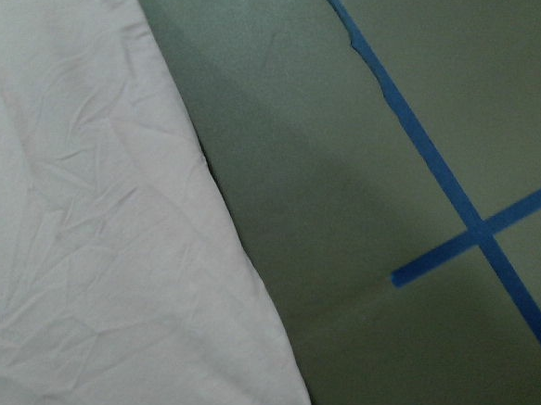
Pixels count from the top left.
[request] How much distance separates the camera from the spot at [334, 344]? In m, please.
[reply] 0.253 m
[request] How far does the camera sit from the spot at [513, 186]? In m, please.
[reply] 0.252 m
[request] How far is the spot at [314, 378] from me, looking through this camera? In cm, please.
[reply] 25.2 cm
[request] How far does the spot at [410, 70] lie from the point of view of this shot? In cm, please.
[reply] 27.0 cm
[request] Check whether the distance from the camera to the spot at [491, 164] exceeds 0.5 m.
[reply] no
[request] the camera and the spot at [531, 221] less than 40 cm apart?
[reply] yes
